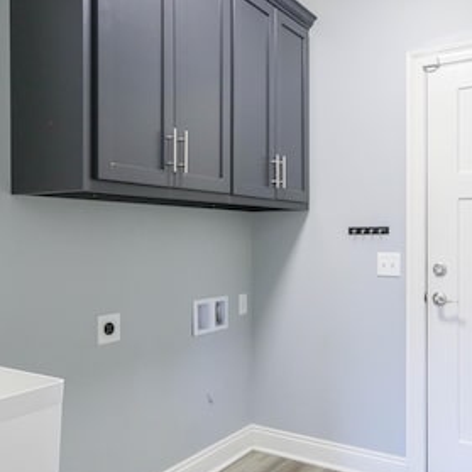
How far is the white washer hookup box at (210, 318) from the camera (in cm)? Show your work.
Edge pixels: (210, 297), (210, 333)
Real size ≈ 18.9 cm
Size in pixels = 333 - 297 = 36 px
Focal length ≈ 500 px
Depth = focal length · real size / size in pixels = 500 · 18.9 / 36 = 262.5 cm
